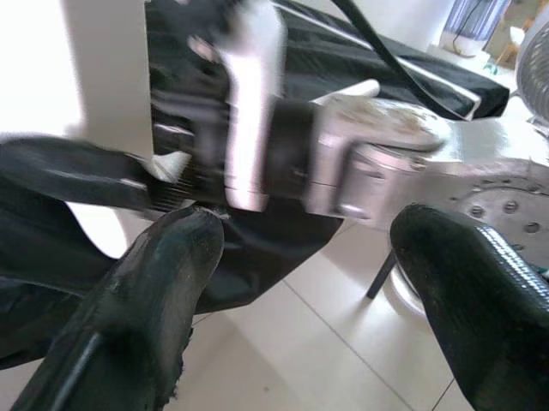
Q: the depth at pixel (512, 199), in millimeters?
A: The camera is 142 millimeters from pixel (512, 199).
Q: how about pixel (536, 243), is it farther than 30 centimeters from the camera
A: no
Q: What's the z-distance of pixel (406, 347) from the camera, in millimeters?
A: I'd estimate 893 millimeters.
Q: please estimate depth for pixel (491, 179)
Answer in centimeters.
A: Close to 13.8 centimeters.
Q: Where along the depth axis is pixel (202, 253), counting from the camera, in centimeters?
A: About 8.6 centimeters from the camera.
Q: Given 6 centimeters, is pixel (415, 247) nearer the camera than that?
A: no
